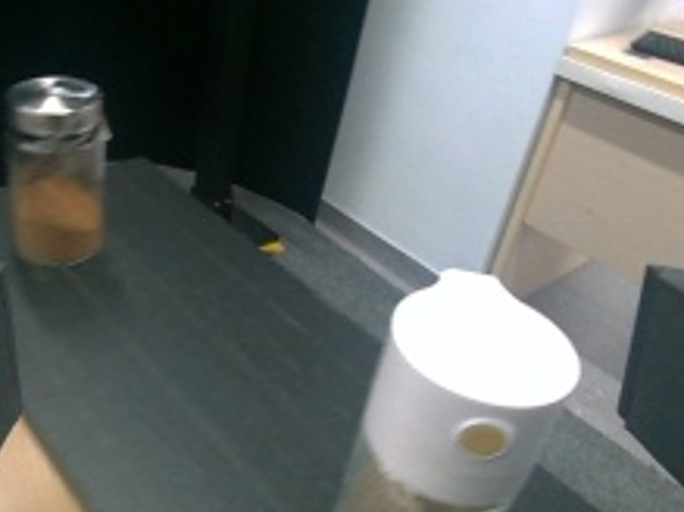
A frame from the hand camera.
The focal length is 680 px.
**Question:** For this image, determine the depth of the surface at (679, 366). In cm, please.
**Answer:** Approx. 9.3 cm

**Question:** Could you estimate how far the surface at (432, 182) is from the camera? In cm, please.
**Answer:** Approx. 201.2 cm

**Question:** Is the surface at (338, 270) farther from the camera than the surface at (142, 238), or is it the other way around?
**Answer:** The surface at (338, 270)

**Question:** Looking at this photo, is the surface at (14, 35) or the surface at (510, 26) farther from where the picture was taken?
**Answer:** The surface at (510, 26)

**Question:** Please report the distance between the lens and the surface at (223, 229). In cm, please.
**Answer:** Approx. 51.7 cm

